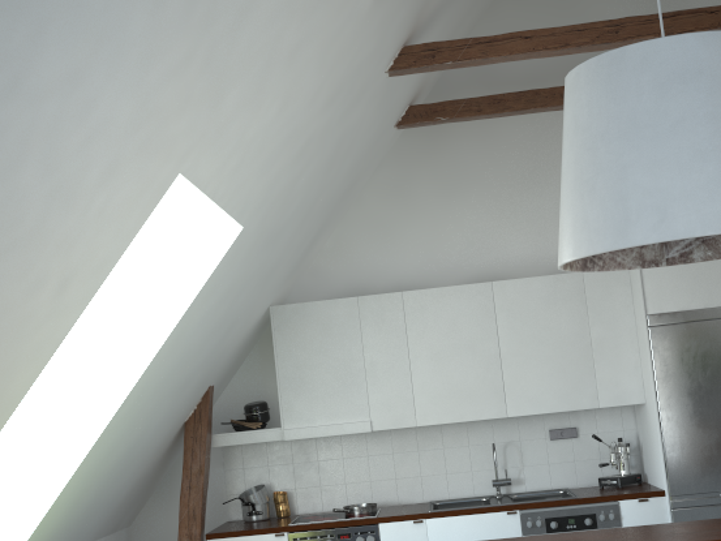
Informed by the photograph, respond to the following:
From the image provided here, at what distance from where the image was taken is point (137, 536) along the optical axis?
8149 mm

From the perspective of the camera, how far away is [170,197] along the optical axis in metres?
4.84

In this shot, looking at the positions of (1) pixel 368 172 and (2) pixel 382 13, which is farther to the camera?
(1) pixel 368 172

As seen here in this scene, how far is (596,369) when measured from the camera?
7.60m

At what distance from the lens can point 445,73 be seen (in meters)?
8.35

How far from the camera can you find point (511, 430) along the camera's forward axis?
805 cm

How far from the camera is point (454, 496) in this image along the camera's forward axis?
8025 millimetres

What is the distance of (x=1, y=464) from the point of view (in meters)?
5.77

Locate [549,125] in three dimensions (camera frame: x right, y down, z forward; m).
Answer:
(1.34, -1.02, 8.26)

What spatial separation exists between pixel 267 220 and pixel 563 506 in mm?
2700

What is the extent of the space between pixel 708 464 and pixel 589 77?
479 centimetres

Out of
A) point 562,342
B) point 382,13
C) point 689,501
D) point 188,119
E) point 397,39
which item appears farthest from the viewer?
point 562,342

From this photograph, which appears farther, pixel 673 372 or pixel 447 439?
pixel 447 439

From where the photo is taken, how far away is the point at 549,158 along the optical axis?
27.0ft

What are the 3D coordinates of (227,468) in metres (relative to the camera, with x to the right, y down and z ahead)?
(-0.94, 1.41, 8.15)

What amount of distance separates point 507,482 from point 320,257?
205cm

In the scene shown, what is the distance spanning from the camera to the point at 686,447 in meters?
7.20

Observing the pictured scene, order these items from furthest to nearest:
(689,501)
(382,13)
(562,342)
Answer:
(562,342)
(689,501)
(382,13)

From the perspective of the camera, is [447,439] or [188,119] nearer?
[188,119]

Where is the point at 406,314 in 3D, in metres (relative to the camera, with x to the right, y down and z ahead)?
(0.30, 0.30, 7.72)

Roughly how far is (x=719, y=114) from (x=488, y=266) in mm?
5395

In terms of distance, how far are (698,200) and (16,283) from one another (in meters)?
2.07

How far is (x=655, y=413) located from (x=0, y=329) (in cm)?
472
